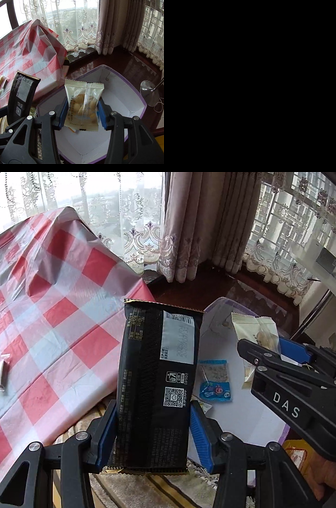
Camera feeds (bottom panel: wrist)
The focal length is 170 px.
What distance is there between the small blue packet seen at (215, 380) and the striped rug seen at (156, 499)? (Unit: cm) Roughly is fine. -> 28 centimeters.
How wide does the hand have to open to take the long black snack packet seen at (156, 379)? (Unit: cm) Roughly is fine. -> 5 centimeters.
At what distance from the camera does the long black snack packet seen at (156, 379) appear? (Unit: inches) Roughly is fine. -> 4 inches.
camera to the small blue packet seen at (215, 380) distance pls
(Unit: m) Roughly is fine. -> 0.34 meters.
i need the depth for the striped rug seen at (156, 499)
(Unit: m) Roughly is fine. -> 0.10 meters.
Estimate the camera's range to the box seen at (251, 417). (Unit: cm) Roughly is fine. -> 32 centimeters.
